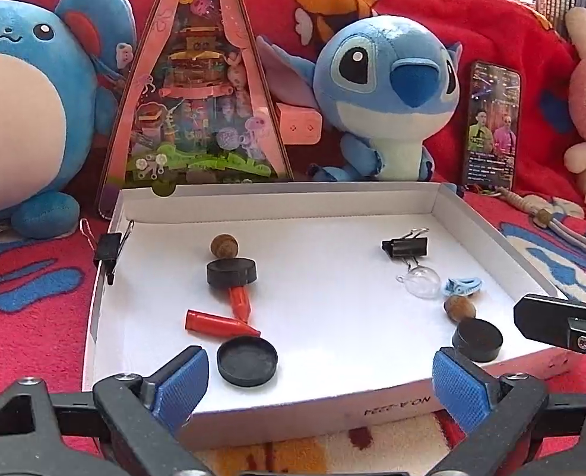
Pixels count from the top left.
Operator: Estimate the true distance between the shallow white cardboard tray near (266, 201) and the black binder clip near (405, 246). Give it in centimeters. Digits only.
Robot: 12.2
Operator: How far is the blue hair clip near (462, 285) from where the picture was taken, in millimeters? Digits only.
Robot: 303
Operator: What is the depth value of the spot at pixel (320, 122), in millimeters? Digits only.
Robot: 397
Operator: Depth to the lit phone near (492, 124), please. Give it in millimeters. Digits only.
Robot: 492
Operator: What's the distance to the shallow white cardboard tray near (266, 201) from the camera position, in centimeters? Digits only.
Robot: 37.5
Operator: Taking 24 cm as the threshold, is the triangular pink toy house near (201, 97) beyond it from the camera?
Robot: Yes
